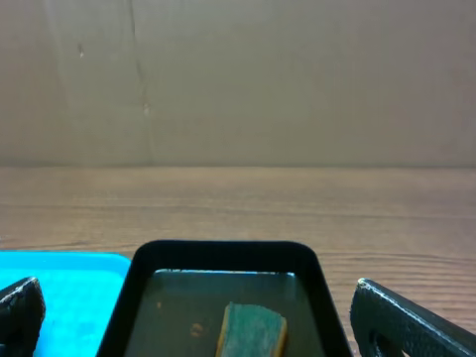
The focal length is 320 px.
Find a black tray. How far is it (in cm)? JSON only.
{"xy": [188, 277], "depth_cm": 35.7}
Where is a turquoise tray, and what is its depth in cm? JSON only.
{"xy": [80, 277], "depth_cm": 36.6}
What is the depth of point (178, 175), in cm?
60.7
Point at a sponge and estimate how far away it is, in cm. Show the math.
Location: (252, 337)
Endpoints: (221, 329), (286, 335)
Apparent size = √((286 - 221)² + (335 - 329)²) = 65 px
Physical size ≈ 5.2 cm
Depth = focal length · physical size / apparent size = 320 · 5.2 / 65 = 25.6 cm
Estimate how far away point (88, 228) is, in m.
0.46
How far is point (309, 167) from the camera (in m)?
0.61
